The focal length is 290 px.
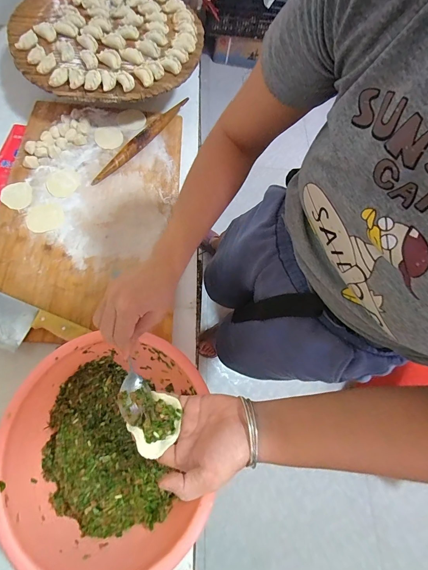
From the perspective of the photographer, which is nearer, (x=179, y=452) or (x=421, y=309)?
(x=421, y=309)

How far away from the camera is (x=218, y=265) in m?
0.69

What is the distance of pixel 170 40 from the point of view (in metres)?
0.60

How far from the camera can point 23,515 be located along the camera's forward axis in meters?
0.41

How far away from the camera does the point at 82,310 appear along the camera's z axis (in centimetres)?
52.0

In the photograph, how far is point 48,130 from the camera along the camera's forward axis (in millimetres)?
593

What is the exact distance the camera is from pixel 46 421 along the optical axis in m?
0.47

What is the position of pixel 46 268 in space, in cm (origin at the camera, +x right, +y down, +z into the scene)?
(-32.4, -3.5, 52.2)

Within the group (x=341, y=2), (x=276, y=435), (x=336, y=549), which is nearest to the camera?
(x=341, y=2)

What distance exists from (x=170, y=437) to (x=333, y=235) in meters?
0.28

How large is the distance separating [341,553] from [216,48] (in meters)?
2.52

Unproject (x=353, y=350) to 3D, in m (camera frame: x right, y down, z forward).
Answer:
(0.182, 0.079, 0.433)

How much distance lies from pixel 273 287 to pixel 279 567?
129.3 centimetres

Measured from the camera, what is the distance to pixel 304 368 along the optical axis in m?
0.54

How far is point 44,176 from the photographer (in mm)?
573

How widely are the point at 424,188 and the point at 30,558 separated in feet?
1.83

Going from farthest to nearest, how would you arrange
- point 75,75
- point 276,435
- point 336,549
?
point 336,549, point 75,75, point 276,435

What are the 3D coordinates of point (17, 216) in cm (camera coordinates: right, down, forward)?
(-40.6, -14.3, 53.6)

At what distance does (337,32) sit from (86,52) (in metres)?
0.60

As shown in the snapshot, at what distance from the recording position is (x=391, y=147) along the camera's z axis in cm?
19.9

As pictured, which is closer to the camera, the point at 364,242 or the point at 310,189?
the point at 364,242

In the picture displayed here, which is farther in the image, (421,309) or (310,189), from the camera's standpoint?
(310,189)

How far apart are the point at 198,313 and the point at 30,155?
0.51 meters
